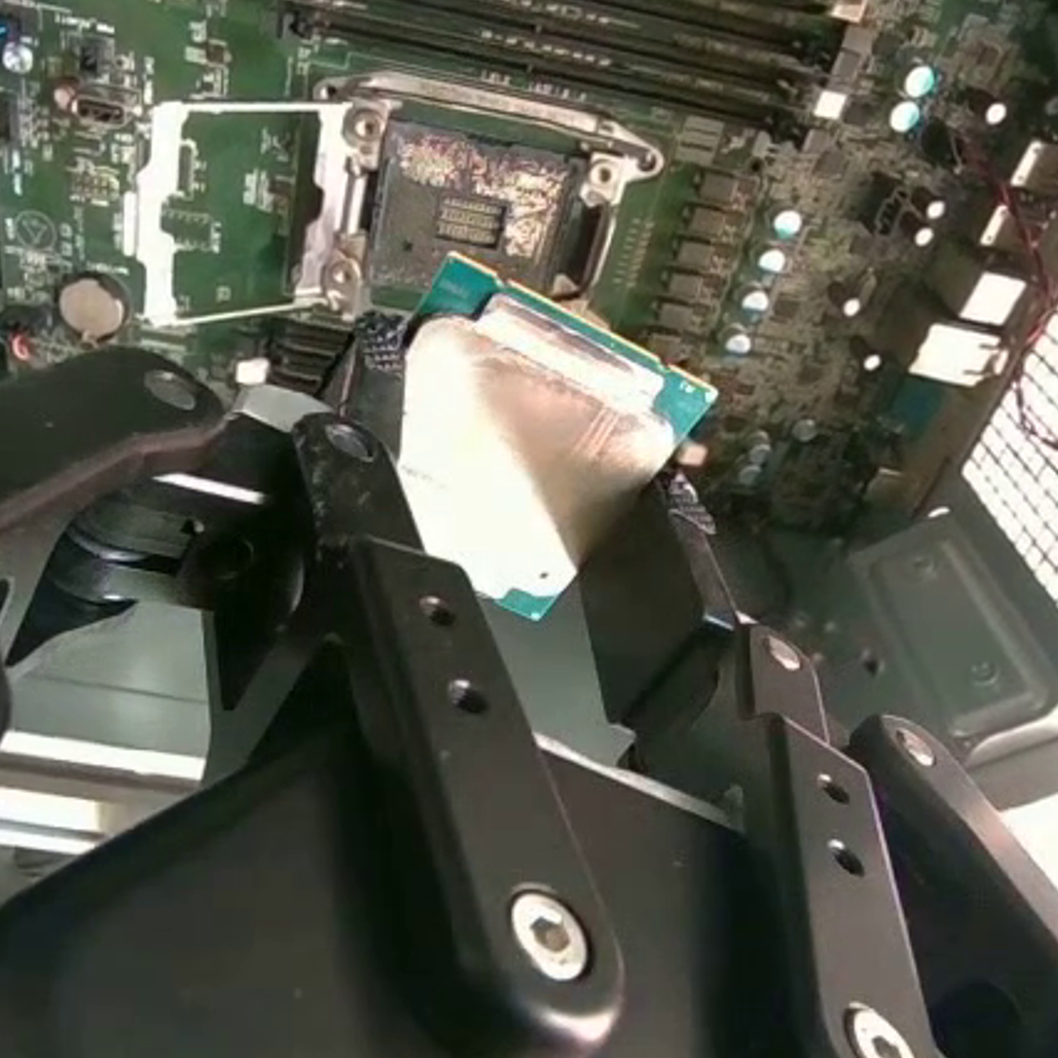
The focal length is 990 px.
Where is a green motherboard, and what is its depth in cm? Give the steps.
Position in the image: (691, 125)
Endpoints: (1, 222), (952, 222)
Size in pixels = 952 - 1 = 951 px
True size ≈ 28.9 cm
Depth = focal length * true size / size in pixels = 990 * 28.9 / 951 = 30.1 cm
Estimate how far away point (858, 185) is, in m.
0.290
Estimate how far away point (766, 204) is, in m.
0.294
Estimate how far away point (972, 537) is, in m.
0.293
